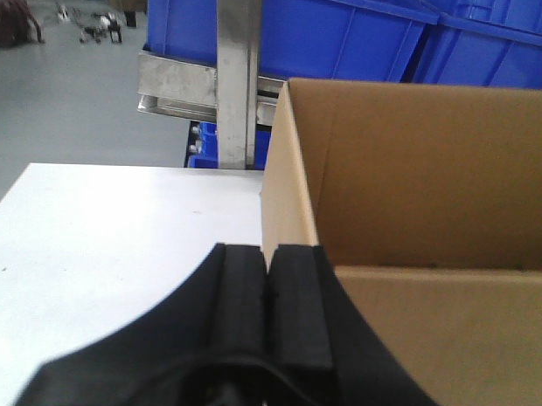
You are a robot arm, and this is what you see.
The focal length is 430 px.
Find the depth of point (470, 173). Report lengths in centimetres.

48.3 centimetres.

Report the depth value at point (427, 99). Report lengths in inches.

16.7 inches.

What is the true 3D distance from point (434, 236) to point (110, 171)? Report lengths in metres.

0.524 metres.

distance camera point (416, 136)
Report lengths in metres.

0.450 metres.

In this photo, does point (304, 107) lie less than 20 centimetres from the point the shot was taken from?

No.

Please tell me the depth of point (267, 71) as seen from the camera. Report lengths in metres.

0.708 metres.

